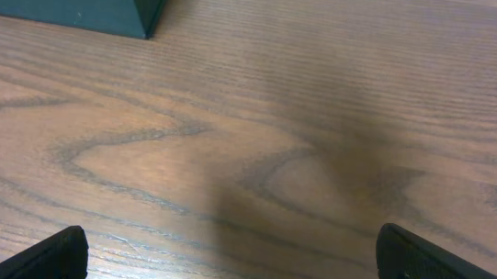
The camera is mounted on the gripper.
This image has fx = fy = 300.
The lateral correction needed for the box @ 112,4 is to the left.
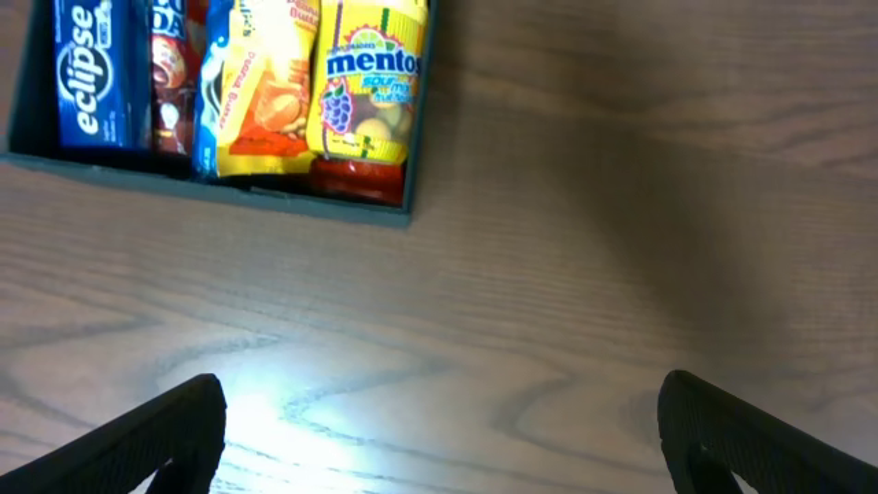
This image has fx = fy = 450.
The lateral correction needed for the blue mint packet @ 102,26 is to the left.
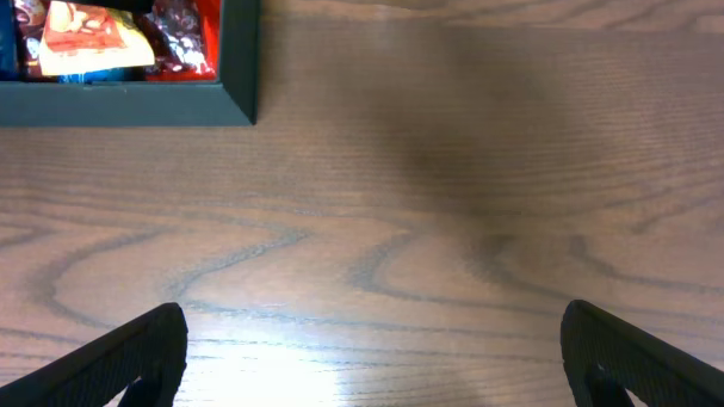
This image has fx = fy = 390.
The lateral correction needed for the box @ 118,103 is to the left.
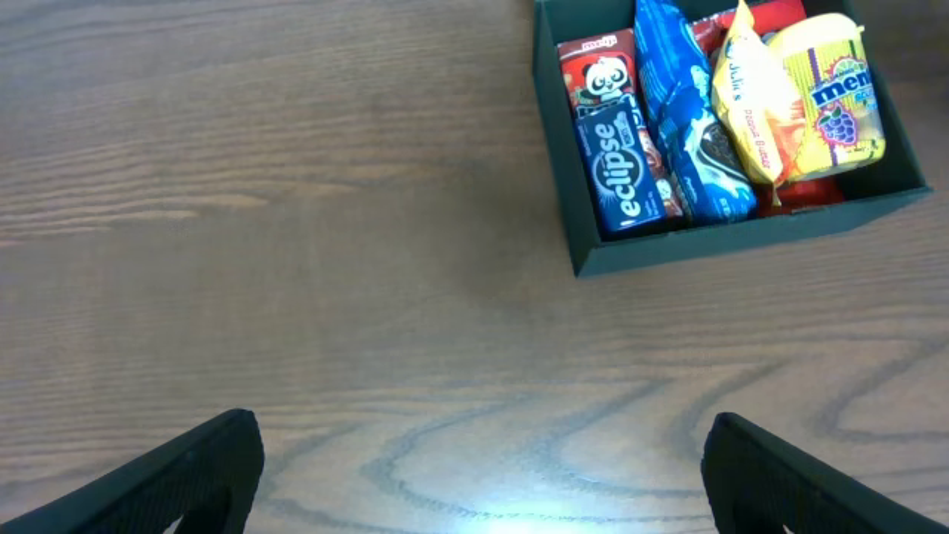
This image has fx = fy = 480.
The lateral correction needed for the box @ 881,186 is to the right.
